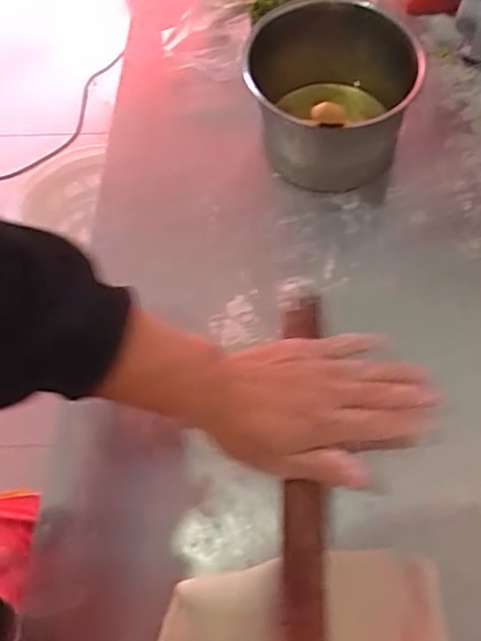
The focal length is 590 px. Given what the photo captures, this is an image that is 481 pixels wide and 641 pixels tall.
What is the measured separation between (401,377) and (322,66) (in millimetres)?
327

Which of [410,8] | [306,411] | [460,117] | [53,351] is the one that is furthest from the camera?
[410,8]

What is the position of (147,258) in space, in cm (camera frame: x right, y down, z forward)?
(-8.1, -5.8, 53.3)

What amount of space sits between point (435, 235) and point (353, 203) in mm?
82

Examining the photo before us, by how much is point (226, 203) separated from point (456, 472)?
0.301 metres

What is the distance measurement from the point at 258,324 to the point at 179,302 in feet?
0.229

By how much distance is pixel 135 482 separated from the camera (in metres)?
0.463

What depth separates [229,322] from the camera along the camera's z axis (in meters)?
0.505

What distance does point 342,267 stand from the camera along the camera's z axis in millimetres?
519

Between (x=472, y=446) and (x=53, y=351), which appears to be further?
(x=472, y=446)

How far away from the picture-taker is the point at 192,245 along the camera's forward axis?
0.537 meters

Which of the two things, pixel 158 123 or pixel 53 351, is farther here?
pixel 158 123

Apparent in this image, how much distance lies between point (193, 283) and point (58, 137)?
126.0 cm

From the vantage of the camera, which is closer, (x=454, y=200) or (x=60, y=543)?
(x=60, y=543)

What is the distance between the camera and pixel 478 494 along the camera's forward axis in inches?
17.39

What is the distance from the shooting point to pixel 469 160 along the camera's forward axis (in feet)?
1.801

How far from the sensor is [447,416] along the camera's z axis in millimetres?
459

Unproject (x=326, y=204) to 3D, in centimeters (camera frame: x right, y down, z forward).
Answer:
(8.1, -11.0, 54.6)

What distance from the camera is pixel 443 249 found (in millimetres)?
511

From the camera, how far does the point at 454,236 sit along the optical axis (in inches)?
20.29

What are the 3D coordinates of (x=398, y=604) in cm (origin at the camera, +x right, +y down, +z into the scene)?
(10.2, 17.6, 40.1)

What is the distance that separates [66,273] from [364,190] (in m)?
0.305

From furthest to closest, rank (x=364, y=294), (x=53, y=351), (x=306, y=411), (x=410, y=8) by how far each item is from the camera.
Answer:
(x=410, y=8) > (x=364, y=294) > (x=306, y=411) > (x=53, y=351)
